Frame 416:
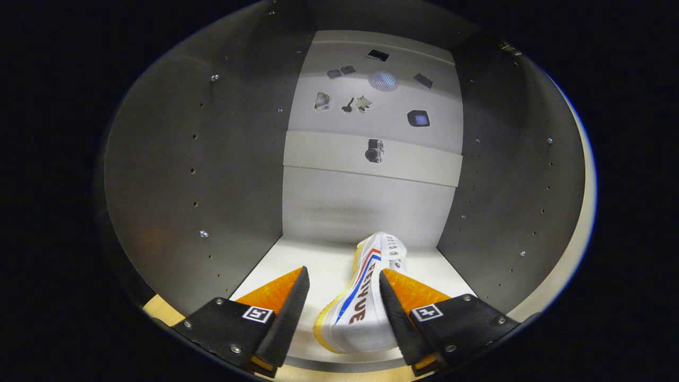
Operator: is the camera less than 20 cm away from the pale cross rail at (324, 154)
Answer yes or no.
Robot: No.
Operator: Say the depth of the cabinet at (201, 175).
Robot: 11.0 cm.
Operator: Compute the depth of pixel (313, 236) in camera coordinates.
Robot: 33.0 cm.
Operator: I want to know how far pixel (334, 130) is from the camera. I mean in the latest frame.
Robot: 28.2 cm.
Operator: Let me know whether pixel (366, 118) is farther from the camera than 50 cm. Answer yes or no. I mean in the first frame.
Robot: No.
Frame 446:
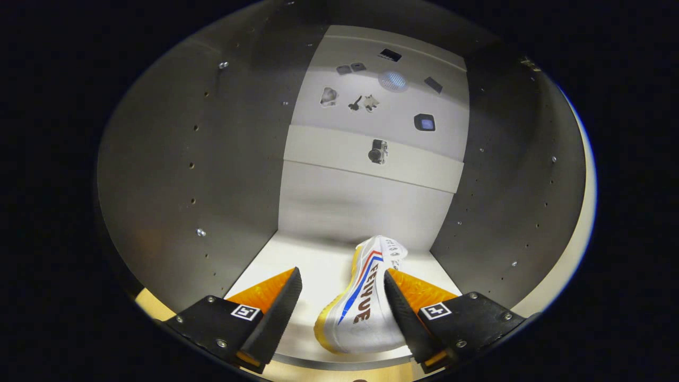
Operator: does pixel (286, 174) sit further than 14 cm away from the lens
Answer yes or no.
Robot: Yes.
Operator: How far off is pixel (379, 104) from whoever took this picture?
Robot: 27.5 cm.
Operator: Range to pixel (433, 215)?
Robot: 32.4 cm.
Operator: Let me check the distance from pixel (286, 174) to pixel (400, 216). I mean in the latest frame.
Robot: 23.1 cm.
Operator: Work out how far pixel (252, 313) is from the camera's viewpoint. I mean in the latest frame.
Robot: 6.2 cm.
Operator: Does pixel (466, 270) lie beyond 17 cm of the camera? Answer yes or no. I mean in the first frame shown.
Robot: Yes.
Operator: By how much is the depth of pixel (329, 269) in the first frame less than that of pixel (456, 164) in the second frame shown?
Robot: 6.0 cm.
